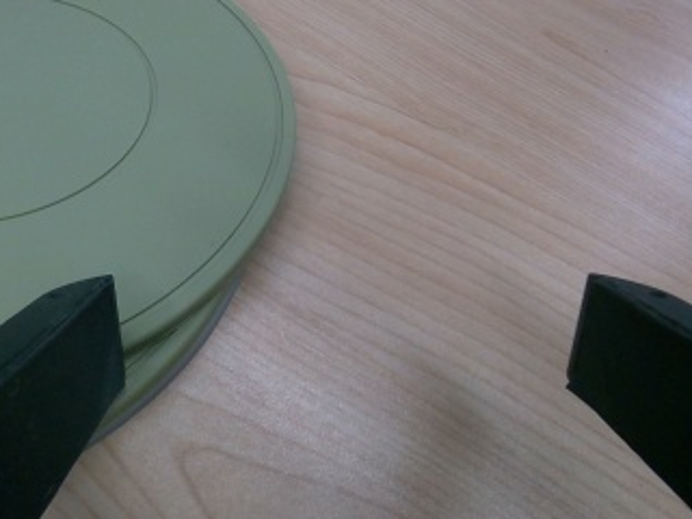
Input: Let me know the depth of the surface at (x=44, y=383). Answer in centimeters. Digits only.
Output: 5.9
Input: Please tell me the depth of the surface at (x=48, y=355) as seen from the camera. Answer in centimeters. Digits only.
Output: 6.0
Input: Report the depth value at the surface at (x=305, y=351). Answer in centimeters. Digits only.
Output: 11.7
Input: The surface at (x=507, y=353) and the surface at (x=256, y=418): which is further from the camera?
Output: surface at (x=507, y=353)
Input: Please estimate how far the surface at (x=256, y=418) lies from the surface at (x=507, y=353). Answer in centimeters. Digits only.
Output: 6.9
